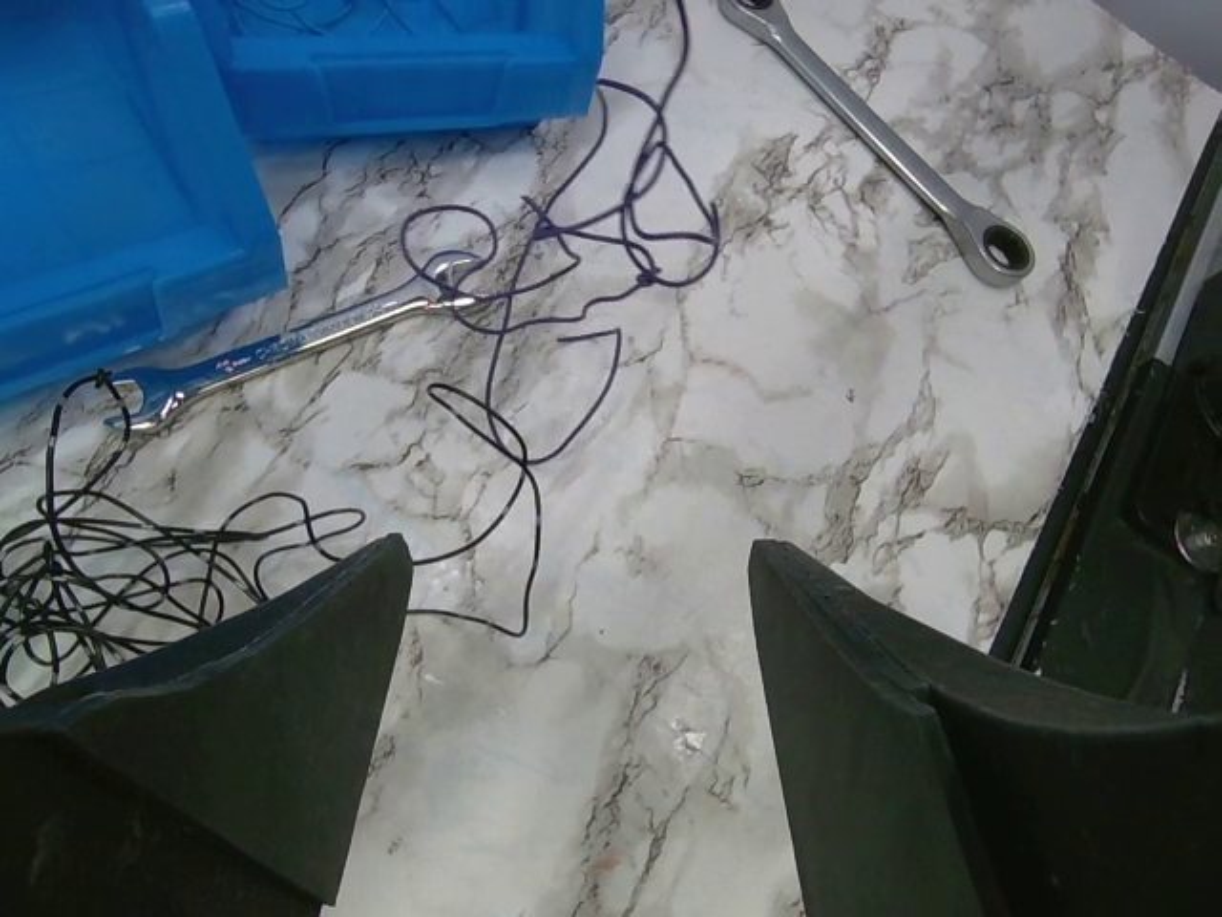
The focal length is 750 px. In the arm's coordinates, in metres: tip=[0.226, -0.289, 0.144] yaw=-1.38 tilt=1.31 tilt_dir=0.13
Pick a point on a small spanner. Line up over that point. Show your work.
Small spanner: at (287, 354)
Going straight down, the gripper lands at: (515, 669)
Error right in the image ≈ -0.093 m
Error up in the image ≈ 0.111 m
Image right, in the arm's axes = (cos(yaw), sin(yaw)) = (cos(-1.38), sin(-1.38)) = (0.190, -0.982)
Image up, in the arm's axes = (-sin(yaw), cos(yaw)) = (0.982, 0.190)
Move = error right × image right + error up × image up = -0.093 × (0.190, -0.982) + 0.111 × (0.982, 0.190) = (0.091, 0.112) m
New position = tip + move = (0.226, -0.289) + (0.091, 0.112) = (0.317, -0.177) m
Length of the move = √(0.091² + 0.112²) = 0.144 m
Lined up before the move (within 0.02 m)? 0.144 ≥ 0.02, so no
